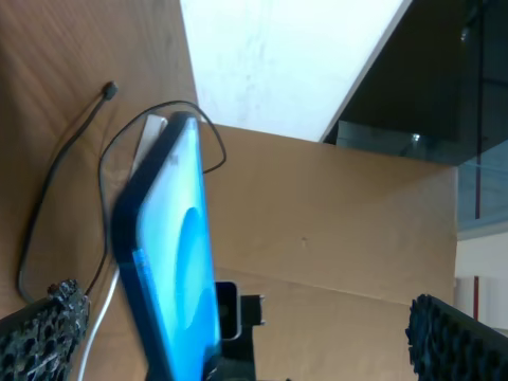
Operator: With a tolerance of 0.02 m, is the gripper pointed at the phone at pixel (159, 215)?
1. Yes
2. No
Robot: 2.
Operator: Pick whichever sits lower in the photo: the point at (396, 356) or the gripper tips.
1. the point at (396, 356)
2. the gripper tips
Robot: 1.
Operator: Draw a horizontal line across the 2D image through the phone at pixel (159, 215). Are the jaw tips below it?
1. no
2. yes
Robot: 2.
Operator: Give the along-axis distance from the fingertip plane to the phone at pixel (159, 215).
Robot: 0.006 m
